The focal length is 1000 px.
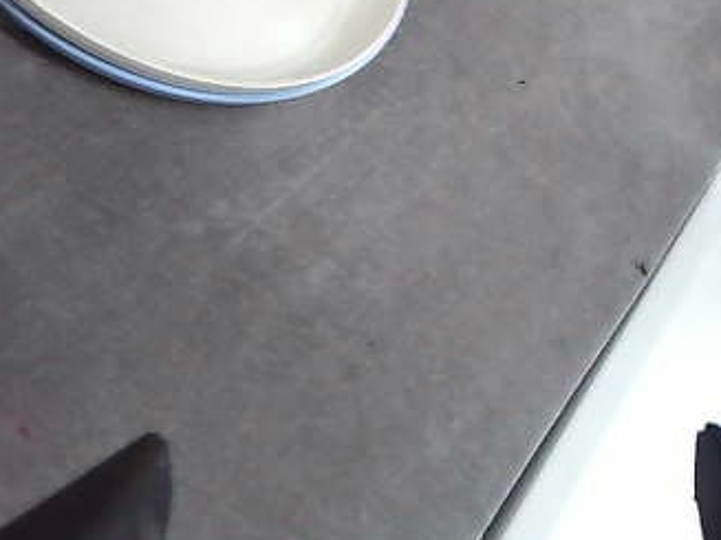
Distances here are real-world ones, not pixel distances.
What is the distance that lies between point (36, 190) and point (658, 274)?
0.920 feet

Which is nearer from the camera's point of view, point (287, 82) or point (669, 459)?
point (287, 82)

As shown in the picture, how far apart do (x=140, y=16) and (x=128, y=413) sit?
154 mm

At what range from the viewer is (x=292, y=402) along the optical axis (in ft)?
1.211

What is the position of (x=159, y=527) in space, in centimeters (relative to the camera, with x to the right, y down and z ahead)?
(-2.3, 3.0, 12.2)

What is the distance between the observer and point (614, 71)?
1.661 feet

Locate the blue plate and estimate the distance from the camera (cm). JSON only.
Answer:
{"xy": [100, 69], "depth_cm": 37.0}

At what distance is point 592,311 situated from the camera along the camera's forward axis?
1.461ft

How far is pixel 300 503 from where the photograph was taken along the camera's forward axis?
1.173 feet

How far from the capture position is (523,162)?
458 mm

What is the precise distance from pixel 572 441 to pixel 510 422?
0.100 ft

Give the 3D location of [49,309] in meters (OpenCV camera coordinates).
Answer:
(-0.103, 0.013, 0.343)

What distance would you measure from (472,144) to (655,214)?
4.11 inches

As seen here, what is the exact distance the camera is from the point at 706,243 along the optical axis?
0.492 meters

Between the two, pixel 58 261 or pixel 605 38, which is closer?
pixel 58 261

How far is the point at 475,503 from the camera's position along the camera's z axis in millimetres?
387

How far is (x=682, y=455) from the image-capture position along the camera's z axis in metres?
0.438

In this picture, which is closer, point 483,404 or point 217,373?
point 217,373
